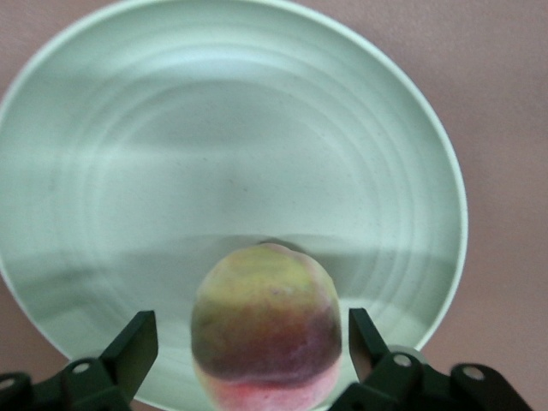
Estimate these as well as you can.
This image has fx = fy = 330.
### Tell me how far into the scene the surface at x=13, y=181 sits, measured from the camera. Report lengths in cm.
Its depth is about 15.3 cm.

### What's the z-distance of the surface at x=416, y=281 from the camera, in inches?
Around 6.4 in.

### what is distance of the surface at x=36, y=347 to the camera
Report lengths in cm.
About 20.6 cm.

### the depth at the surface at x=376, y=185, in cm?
The depth is 15.4 cm.

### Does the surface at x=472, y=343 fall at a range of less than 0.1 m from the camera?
no

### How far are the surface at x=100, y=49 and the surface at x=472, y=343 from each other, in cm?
roughly 24.4 cm

